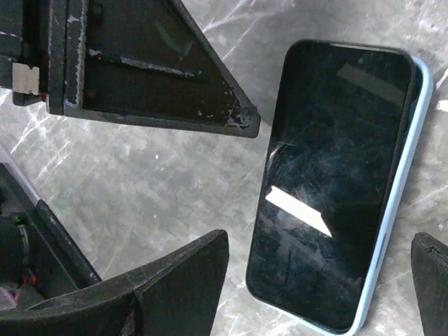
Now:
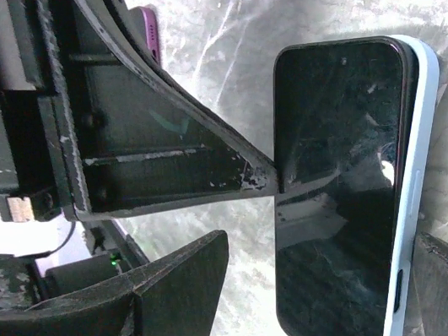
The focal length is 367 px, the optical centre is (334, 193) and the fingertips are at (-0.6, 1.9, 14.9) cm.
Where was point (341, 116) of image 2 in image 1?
[349, 106]
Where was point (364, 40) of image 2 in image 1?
[379, 48]
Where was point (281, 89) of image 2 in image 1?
[291, 72]
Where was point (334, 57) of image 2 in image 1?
[350, 56]
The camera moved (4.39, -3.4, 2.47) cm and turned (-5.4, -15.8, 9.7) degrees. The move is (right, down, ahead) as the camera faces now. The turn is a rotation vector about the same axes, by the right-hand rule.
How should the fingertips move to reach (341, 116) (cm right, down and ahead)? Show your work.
Match in image 1: (349, 106)
Lens distortion: small
Corrected for the turn = (349, 106) rotated by (5.4, 15.8, -9.7) degrees = (436, 53)
Parallax in x = 436 - 341 = 95 px
Pixels from centre = 436 - 334 = 102 px
Depth = (focal length * move right - pixels from centre * move ahead) / parallax = (367 * 4.39 - 102 * 2.47) / 95 = (1611.13 - 251.94) / 95 = 1359.19 / 95 = 14.3 cm
Right of the camera = (x - centre x) * depth / focal length = (341 - 334) * 14.3 / 367 = 0.3 cm
Down from the camera = (y - centre y) * depth / focal length = (116 - 193) * 14.3 / 367 = -3.0 cm
Offset = (right, down, depth) - fingertips = (0.3, -3.0, 14.3) - (-0.6, 1.9, 14.9) = (0.9, -4.9, -0.6) cm
Between the fingers? no
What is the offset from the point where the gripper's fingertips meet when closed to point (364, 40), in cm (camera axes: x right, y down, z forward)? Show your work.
Match in image 1: (379, 48)
Lens distortion: small
Corrected for the turn = (379, 48) rotated by (5.4, 15.8, -9.7) degrees = (460, -21)
Parallax in x = 460 - 364 = 96 px
Pixels from centre = 460 - 334 = 126 px
Depth = (focal length * move right - pixels from centre * move ahead) / parallax = (367 * 4.39 - 126 * 2.47) / 96 = (1611.13 - 311.22) / 96 = 1299.91 / 96 = 13.5 cm
Right of the camera = (x - centre x) * depth / focal length = (364 - 334) * 13.5 / 367 = 1.1 cm
Down from the camera = (y - centre y) * depth / focal length = (40 - 193) * 13.5 / 367 = -5.6 cm
Offset = (right, down, depth) - fingertips = (1.1, -5.6, 13.5) - (-0.6, 1.9, 14.9) = (1.7, -7.5, -1.4) cm
Between the fingers? no
